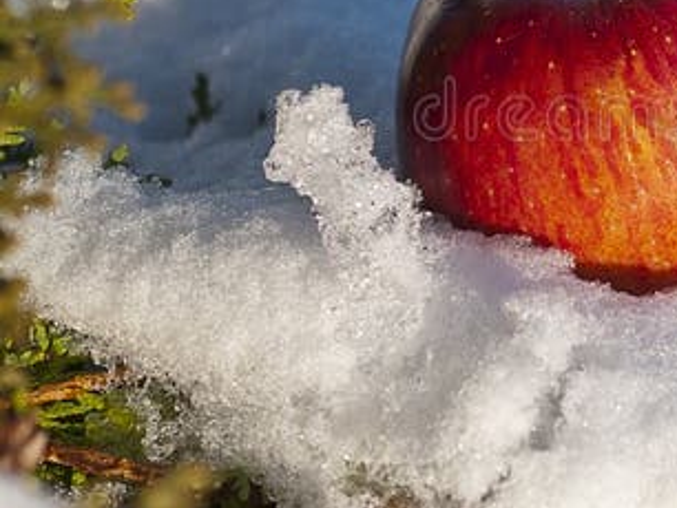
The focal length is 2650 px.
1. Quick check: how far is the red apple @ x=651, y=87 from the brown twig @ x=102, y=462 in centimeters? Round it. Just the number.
11
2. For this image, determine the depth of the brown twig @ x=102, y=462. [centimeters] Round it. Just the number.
41
